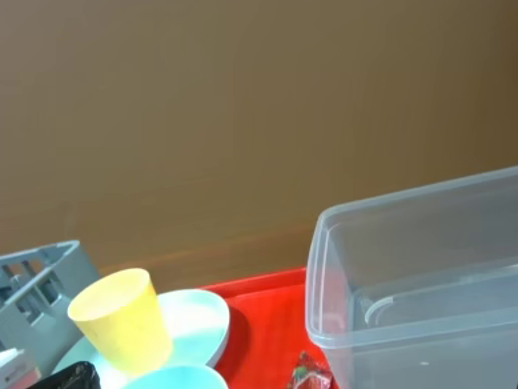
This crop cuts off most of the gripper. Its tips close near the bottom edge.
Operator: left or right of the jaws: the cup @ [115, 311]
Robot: Left
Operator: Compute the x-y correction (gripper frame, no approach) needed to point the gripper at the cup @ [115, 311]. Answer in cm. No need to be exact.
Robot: 16 cm to the left, then 14 cm down
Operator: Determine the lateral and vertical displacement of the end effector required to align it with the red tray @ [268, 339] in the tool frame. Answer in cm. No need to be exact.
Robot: 4 cm to the left, then 20 cm down
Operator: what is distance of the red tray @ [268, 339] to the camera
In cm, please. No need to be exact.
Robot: 41 cm
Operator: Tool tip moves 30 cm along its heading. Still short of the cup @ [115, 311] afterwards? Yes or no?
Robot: No
